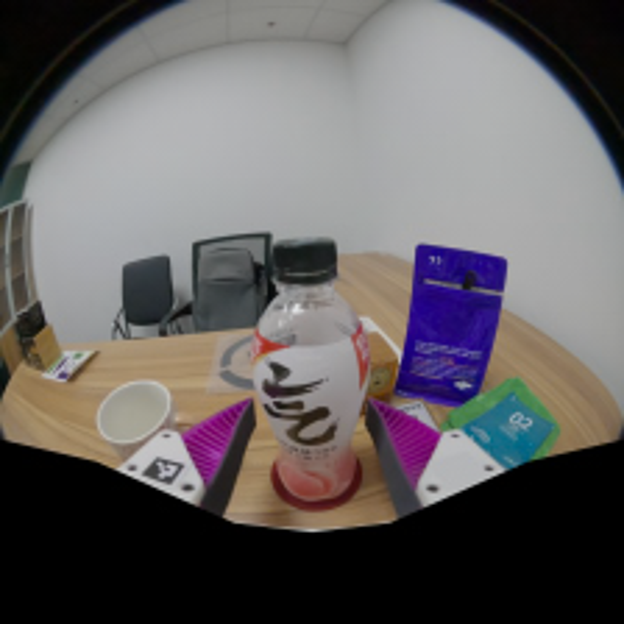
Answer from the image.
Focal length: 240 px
Q: Say which is more distant from the camera: the spot at x=260, y=107 or the spot at x=318, y=246.
a: the spot at x=260, y=107
b: the spot at x=318, y=246
A: a
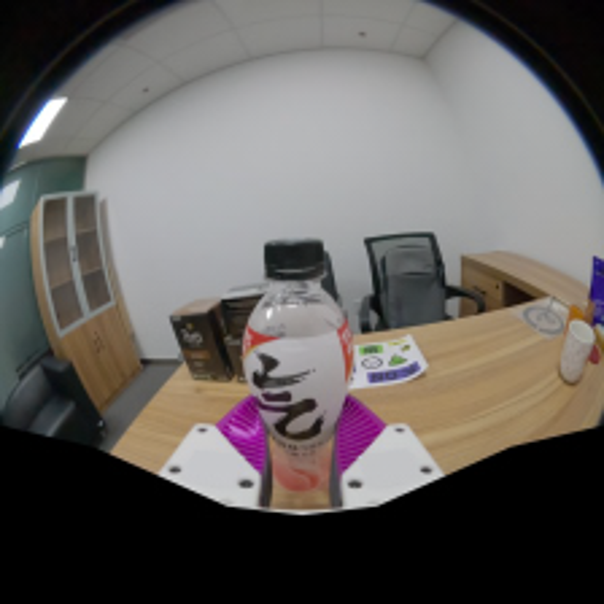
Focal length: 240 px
Q: Say which is more distant from the camera: the spot at x=238, y=203 or the spot at x=184, y=459.
a: the spot at x=184, y=459
b: the spot at x=238, y=203
A: b
